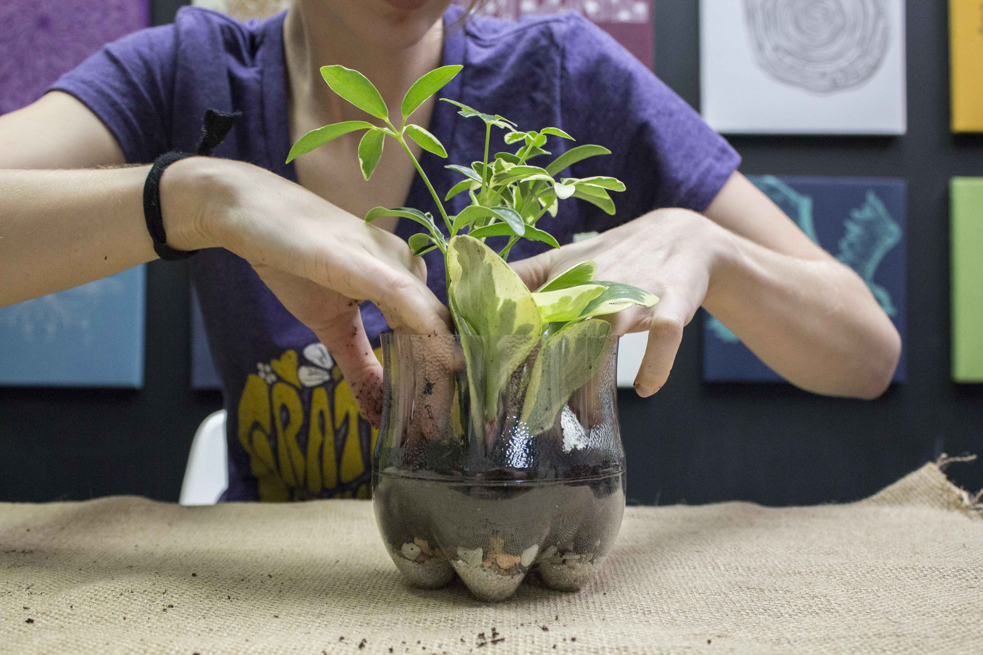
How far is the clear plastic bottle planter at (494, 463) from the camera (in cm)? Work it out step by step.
Endpoints: (480, 336), (480, 599)
Actual span ≈ 15.2 cm
Span in the image = 599 - 336 = 263 px
Focal length ≈ 680 px
Distance = focal length × actual span / span in the image = 680 × 15.2 / 263 = 39.3 cm
